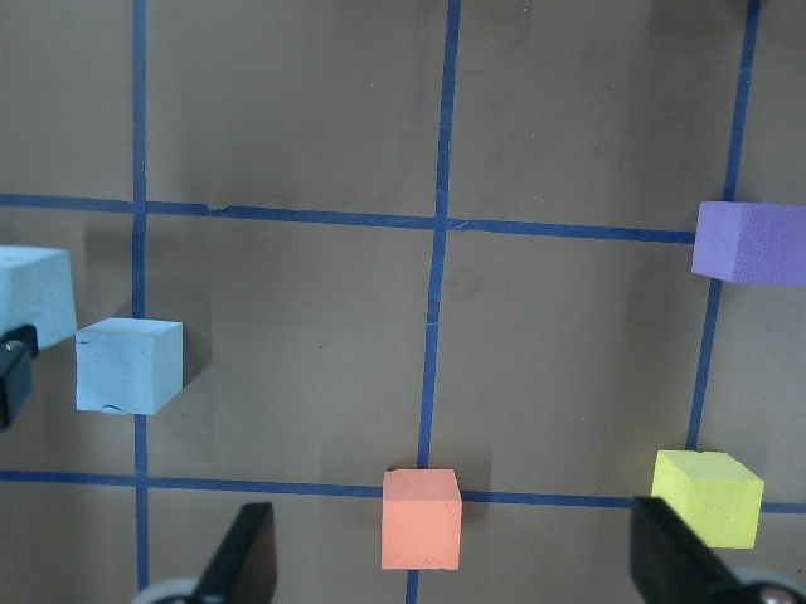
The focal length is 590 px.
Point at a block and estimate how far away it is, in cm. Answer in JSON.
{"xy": [421, 531], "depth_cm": 46.4}
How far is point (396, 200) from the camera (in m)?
0.478
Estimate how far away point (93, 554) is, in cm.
52.6
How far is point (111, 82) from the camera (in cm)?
45.9
